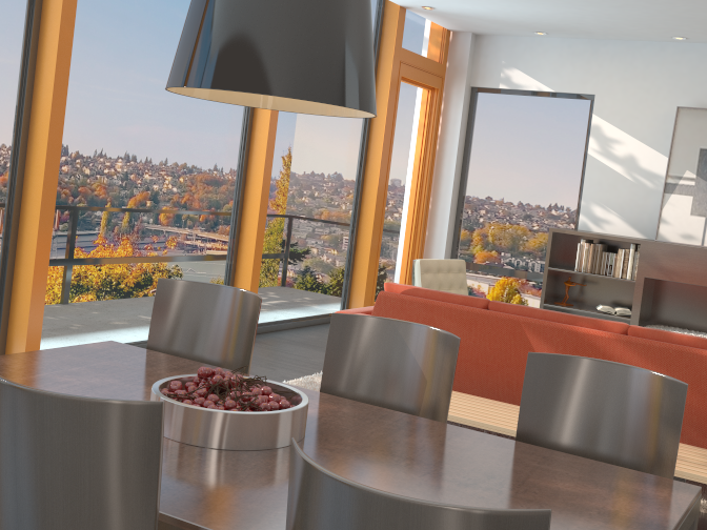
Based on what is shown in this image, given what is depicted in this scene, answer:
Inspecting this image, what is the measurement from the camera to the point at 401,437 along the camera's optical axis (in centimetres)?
268

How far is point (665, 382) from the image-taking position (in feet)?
8.86

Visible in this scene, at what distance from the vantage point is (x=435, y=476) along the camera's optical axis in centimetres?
236

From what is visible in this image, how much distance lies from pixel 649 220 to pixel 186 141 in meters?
4.87

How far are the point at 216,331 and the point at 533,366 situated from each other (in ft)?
4.16

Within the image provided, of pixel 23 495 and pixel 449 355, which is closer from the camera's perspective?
pixel 23 495

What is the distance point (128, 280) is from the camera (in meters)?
6.60

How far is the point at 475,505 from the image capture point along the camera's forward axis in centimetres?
218

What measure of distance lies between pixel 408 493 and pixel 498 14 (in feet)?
24.0

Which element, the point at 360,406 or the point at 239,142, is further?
the point at 239,142

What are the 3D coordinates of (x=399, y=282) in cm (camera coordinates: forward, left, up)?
(1014, -50, -19)

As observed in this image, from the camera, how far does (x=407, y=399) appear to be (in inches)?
123

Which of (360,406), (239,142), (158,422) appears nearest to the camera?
(158,422)

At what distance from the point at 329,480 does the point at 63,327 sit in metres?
5.02

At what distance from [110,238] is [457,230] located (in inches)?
192

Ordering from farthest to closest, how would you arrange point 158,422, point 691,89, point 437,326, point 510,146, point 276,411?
point 510,146, point 691,89, point 437,326, point 276,411, point 158,422

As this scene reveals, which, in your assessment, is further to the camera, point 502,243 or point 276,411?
point 502,243

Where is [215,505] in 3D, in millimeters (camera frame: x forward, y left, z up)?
(2007, 290, -505)

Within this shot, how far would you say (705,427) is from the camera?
4.54 metres

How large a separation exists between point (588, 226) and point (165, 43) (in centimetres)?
498

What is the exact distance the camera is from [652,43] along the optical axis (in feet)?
30.2

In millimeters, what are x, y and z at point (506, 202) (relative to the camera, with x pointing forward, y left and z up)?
(10106, -1671, 683)

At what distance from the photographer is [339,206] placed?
897 cm
